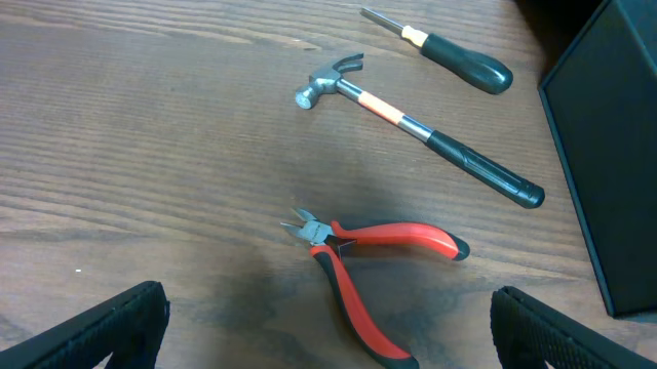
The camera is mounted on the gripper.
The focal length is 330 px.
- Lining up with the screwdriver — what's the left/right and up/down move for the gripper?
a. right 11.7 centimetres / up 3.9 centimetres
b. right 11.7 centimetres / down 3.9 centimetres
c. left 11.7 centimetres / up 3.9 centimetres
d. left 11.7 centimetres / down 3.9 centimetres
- a. right 11.7 centimetres / up 3.9 centimetres
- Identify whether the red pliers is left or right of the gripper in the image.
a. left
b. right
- b. right
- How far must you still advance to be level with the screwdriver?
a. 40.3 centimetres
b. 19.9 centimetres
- b. 19.9 centimetres
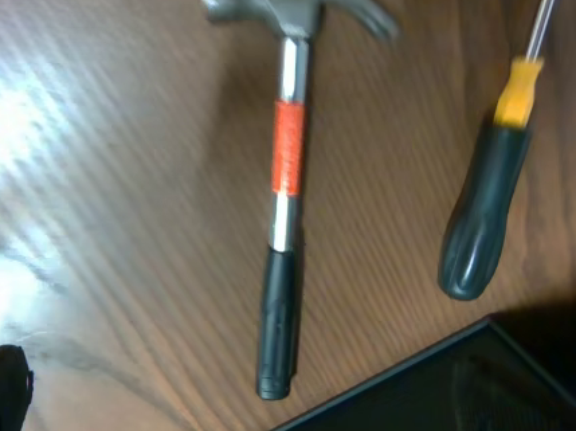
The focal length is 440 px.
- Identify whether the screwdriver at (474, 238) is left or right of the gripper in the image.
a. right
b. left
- a. right
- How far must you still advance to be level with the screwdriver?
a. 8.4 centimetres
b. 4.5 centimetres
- a. 8.4 centimetres
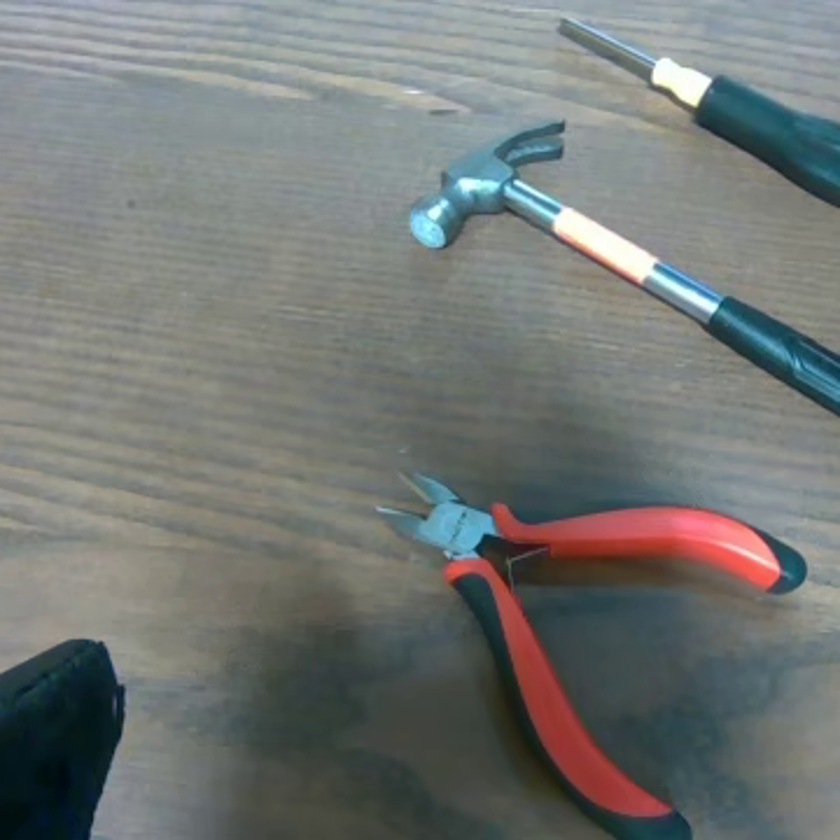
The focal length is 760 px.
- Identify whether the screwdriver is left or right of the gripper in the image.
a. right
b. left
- a. right
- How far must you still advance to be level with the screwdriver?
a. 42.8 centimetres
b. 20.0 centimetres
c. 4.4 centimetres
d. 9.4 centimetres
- b. 20.0 centimetres
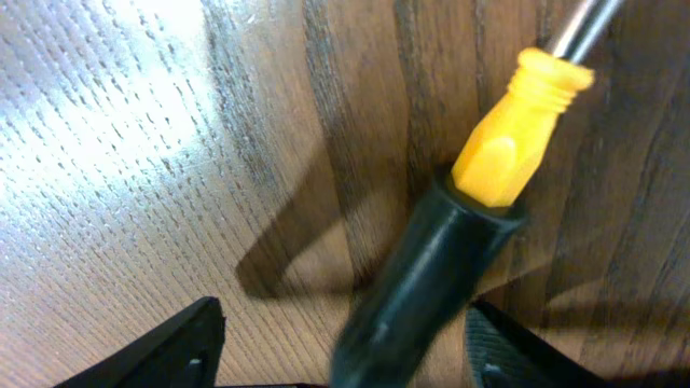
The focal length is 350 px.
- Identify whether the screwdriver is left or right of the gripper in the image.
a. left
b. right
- b. right
